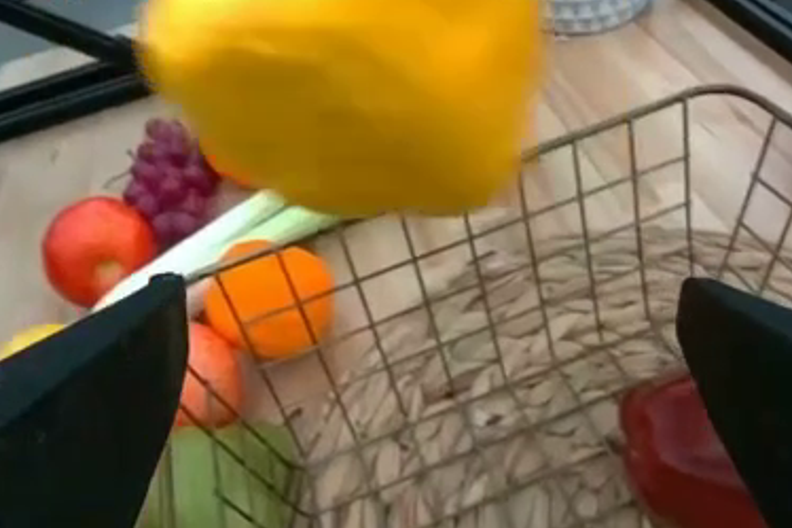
Prompt: With respect to the red apple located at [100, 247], does a rightward slide of the gripper in the camera image move it away from it or toward it?
Response: away from it

Prompt: From the camera's view, to which side is the gripper displaced from the red apple, left or right?
Response: right

